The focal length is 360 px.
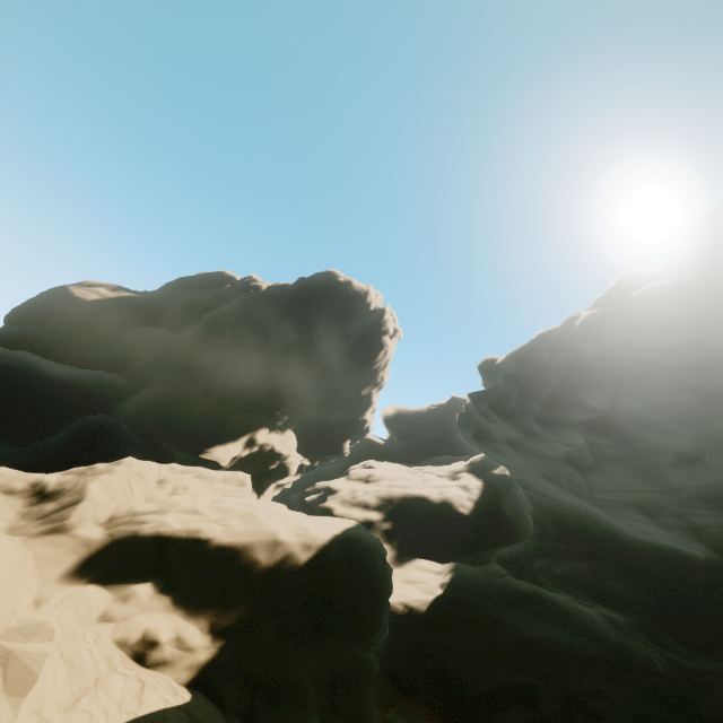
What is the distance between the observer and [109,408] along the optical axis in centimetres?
2841

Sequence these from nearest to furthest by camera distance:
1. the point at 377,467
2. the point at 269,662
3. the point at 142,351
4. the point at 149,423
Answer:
the point at 269,662, the point at 149,423, the point at 142,351, the point at 377,467

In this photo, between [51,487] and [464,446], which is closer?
[51,487]

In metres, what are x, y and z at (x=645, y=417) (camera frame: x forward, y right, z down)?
(9.00, 7.07, 1.39)

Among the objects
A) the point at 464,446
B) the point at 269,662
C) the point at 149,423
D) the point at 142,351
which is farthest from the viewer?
the point at 464,446

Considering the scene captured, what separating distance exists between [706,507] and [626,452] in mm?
4340

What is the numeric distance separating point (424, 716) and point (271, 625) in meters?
15.0

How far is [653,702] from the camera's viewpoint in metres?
13.7

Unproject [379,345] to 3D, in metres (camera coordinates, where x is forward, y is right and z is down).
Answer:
(41.94, 2.03, -1.90)

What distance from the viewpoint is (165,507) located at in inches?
330

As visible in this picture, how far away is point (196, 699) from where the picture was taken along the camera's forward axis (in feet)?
16.7

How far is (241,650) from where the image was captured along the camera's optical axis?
6246 millimetres

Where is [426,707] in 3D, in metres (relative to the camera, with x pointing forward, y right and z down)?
(16.42, 2.95, 15.73)

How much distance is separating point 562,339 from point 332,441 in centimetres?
3875

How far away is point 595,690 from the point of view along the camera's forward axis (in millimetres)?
14195

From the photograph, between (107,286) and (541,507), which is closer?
(541,507)

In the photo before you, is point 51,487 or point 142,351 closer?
point 51,487

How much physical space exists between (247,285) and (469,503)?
120 feet

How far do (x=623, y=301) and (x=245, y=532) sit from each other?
401 inches

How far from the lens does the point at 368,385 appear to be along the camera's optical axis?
46.1 meters

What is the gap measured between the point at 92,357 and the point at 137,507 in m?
36.2

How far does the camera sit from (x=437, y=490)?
32.4 metres

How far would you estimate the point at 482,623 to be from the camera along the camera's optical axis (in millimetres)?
17984
